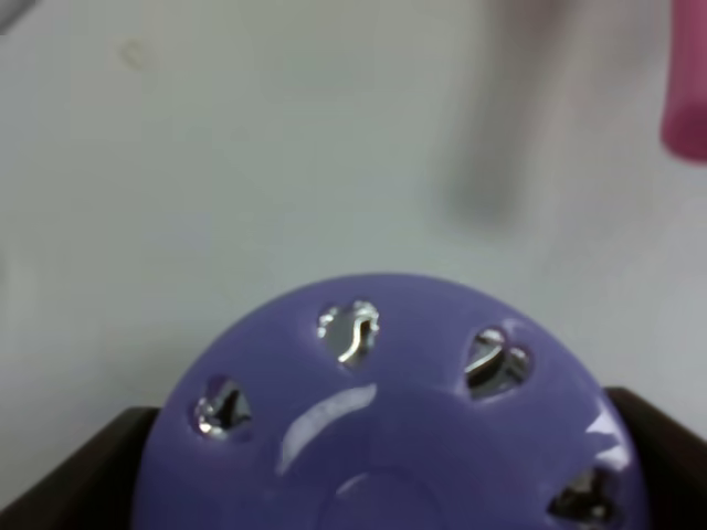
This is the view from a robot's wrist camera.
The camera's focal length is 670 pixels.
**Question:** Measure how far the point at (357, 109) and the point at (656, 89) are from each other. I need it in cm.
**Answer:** approx. 8 cm

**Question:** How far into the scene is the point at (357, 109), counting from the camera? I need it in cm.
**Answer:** approx. 19 cm

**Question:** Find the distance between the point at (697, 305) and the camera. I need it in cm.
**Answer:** approx. 17 cm

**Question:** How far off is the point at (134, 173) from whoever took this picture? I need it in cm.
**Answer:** approx. 19 cm

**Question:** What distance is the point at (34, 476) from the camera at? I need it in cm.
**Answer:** approx. 17 cm

